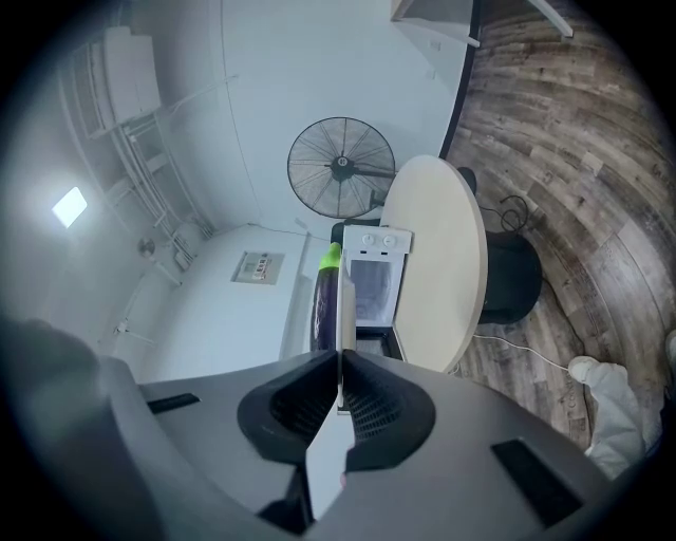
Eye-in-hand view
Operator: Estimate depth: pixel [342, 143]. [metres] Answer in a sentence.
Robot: Looking through the camera, pixel [342, 143] is about 0.980 m away.
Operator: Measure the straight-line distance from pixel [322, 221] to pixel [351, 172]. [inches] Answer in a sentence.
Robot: From pixel [322, 221] to pixel [351, 172] it is 37.0 in.
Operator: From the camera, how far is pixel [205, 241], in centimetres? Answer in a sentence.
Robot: The z-distance from the camera to pixel [205, 241] is 190.1 cm.
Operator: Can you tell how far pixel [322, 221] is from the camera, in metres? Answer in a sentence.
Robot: Along the camera's viewing axis, pixel [322, 221] is 1.992 m out.
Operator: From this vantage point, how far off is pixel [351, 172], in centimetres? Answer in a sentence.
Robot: Looking through the camera, pixel [351, 172] is about 111.4 cm away.
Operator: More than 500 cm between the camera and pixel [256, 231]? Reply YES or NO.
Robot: NO
